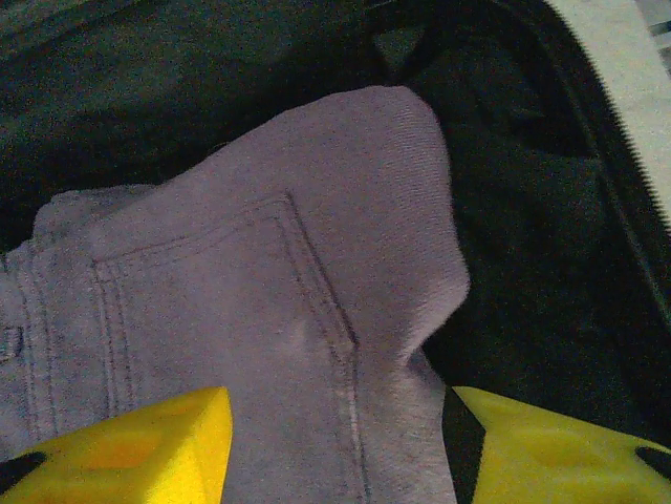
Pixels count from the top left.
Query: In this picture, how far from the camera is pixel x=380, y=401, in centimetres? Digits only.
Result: 13.0
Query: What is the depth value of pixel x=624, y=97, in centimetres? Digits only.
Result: 24.9
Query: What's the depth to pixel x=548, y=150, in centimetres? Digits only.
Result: 16.0
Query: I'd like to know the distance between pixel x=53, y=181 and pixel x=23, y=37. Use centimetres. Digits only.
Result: 7.7
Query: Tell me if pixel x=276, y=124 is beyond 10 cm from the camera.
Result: yes
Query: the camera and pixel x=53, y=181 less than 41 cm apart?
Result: yes
